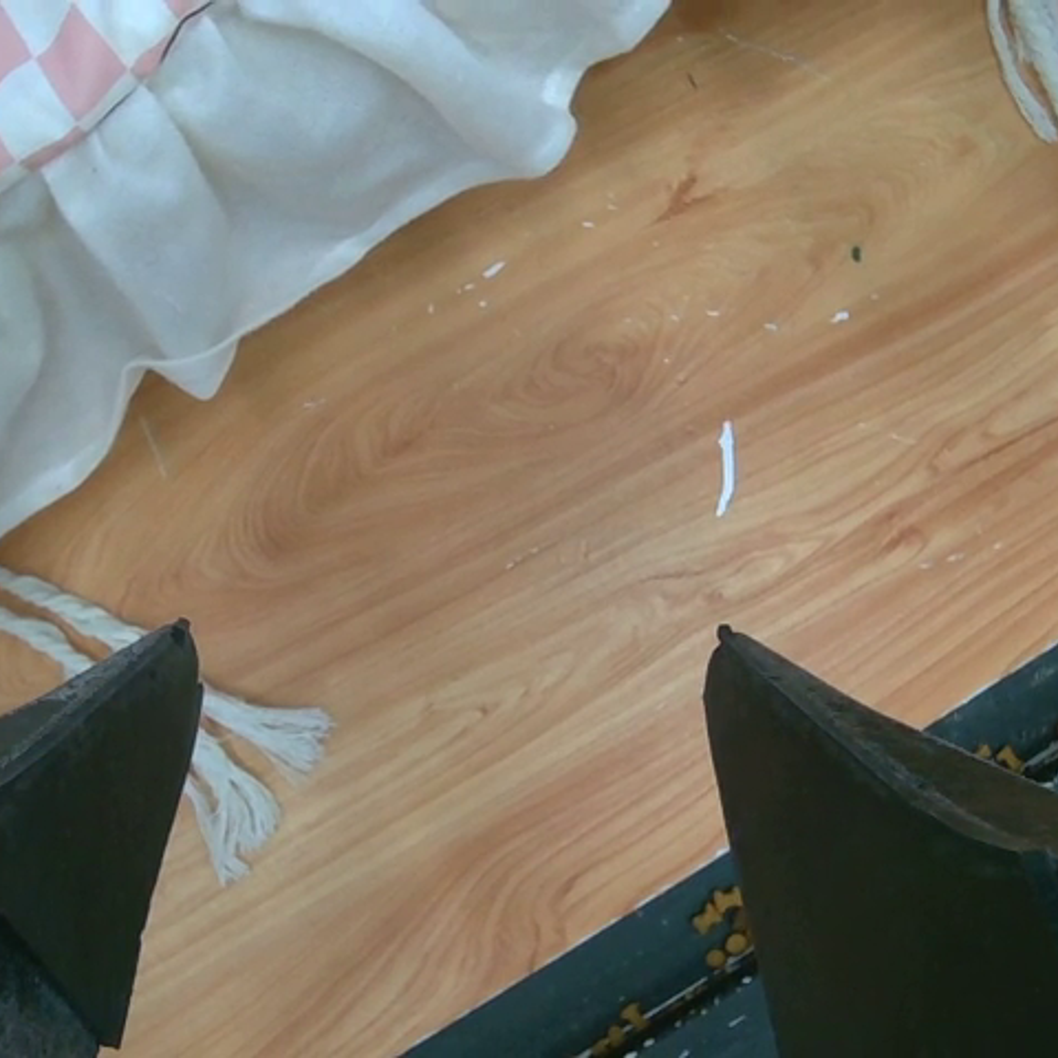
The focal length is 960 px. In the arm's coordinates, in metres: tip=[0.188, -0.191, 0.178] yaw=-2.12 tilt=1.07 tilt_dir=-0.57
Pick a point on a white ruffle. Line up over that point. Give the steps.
White ruffle: pixel (322, 115)
Spot straight below the gripper: (430, 680)
Error right in the picture ≈ -0.029 m
Error up in the picture ≈ 0.129 m
Picture right, in the arm's axes = (cos(yaw), sin(yaw)) = (cos(-2.12), sin(-2.12)) = (-0.522, -0.853)
Picture up, in the arm's axes = (-sin(yaw), cos(yaw)) = (0.853, -0.522)
Move = error right × picture right + error up × picture up = -0.029 × (-0.522, -0.853) + 0.129 × (0.853, -0.522) = (0.125, -0.043) m
Goal = tip + move = (0.188, -0.191) + (0.125, -0.043) = (0.313, -0.234) m
Length of the move = √(0.125² + (-0.043)²) = 0.132 m
Lined up before moving (within 0.02 m)? 0.132 ≥ 0.02, so no
